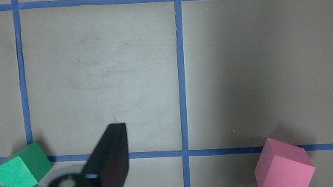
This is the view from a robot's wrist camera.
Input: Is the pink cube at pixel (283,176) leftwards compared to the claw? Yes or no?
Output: no
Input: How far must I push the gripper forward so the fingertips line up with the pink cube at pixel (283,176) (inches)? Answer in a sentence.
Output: The remaining forward travel before the fingers are even with the pink cube at pixel (283,176) is 10.9 inches.
